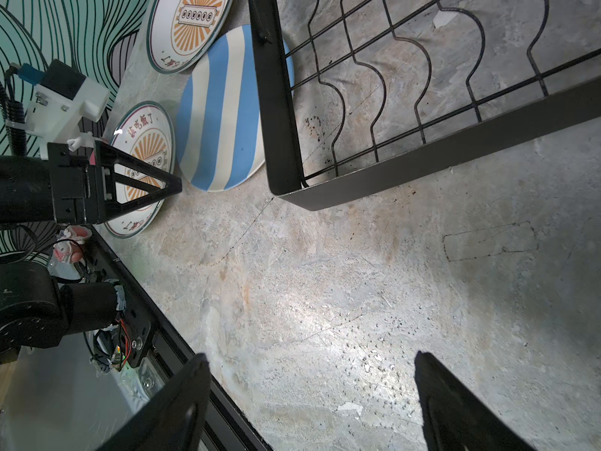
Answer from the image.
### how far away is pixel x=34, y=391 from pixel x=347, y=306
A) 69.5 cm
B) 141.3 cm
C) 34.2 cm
A

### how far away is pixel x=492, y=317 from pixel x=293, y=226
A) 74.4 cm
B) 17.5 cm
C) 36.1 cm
B

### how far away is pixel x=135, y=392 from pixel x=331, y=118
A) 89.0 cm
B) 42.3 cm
B

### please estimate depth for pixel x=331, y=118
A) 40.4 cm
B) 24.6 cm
B

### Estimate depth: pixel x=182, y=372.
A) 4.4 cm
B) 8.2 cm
B

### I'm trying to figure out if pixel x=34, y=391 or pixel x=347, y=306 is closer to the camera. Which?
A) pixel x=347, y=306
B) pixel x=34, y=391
A

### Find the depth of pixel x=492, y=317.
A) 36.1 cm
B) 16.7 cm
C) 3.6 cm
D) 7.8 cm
B

